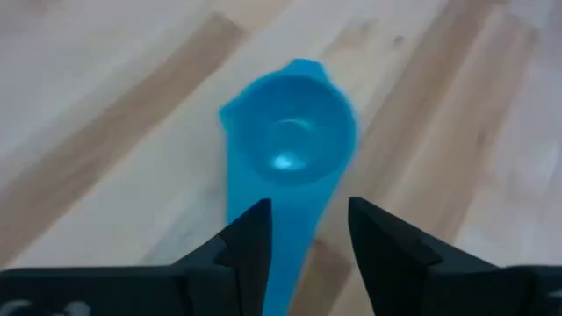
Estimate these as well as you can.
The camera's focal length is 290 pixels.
Question: What's the range from the camera to point (530, 161)? Tell me briefly.
Answer: About 20.1 cm.

Question: What's the range from the camera to point (443, 243)? Tell me briefly.
Answer: About 6.8 cm.

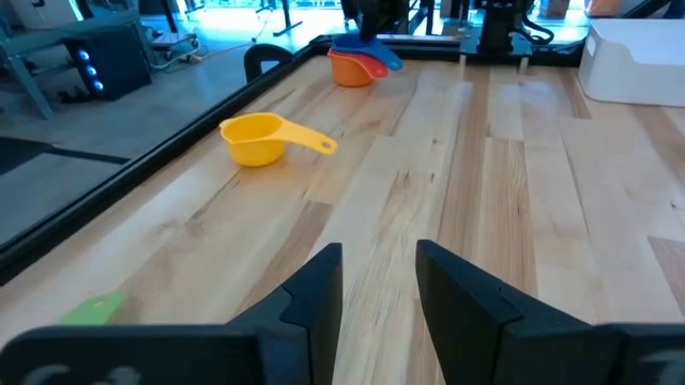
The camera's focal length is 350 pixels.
Question: What's the range from the camera to point (620, 202)? Tell me briefly.
Answer: About 32.5 cm.

Question: What's the range from the camera to point (48, 174)? Tell me briefly.
Answer: About 219.3 cm.

